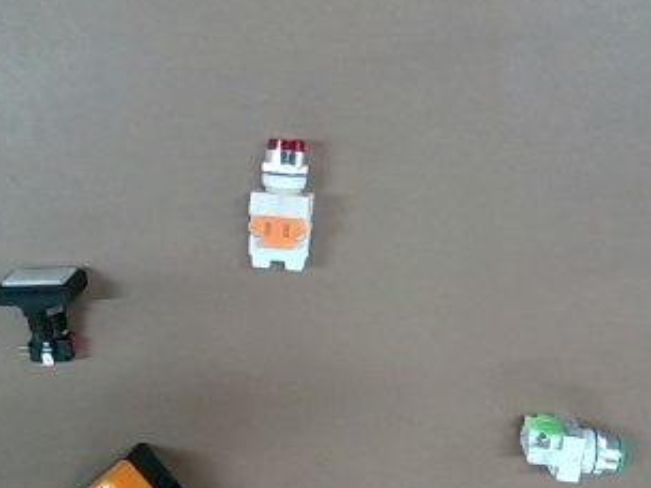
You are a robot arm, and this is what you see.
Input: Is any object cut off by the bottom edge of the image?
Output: Yes, one is.
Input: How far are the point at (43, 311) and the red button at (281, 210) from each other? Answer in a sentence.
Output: The distance of the point at (43, 311) from the red button at (281, 210) is about 16.8 cm.
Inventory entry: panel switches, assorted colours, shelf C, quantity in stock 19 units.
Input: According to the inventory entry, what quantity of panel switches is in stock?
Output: 19 units
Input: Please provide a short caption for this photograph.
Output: Several small electrical components lie spread out on a plain brown surface.
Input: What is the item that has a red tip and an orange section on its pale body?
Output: It appears to be an electrical push-button or selector switch.
